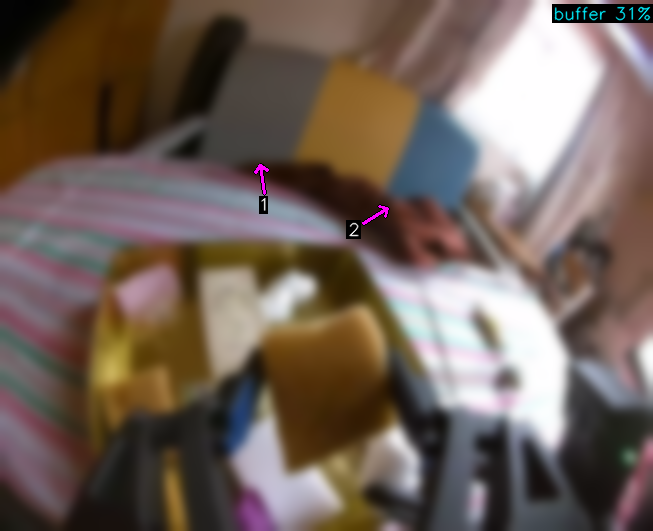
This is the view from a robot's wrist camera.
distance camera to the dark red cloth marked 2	42 centimeters.
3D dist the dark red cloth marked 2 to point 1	41 centimeters.
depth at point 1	63 centimeters.
